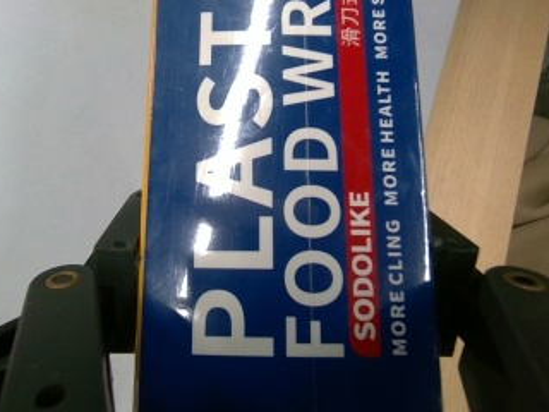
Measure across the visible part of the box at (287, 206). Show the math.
True size ≈ 5.8 cm
Edge pixels: (143, 206), (426, 206)
Apparent size = 426 - 143 = 283 px
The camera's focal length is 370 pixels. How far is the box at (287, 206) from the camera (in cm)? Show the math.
Depth = focal length × true size / apparent size = 370 × 5.8 / 283 = 7.6 cm
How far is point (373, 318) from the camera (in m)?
0.071
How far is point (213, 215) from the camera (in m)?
0.077
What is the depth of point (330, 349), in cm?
7.0
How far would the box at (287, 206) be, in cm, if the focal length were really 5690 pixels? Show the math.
Depth = focal length × true size / apparent size = 5690 × 5.8 / 283 = 116.6 cm
